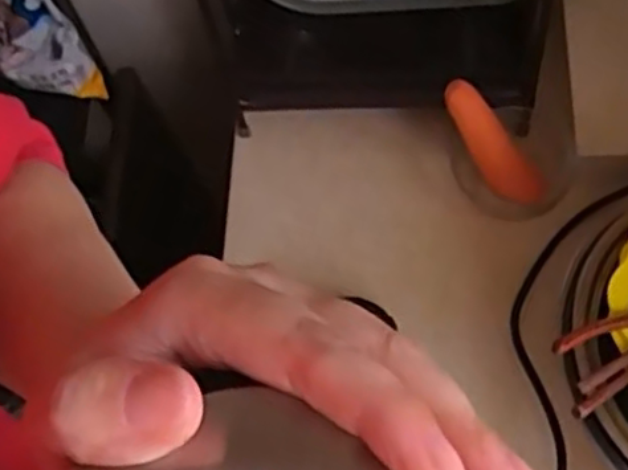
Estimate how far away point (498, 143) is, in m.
0.68
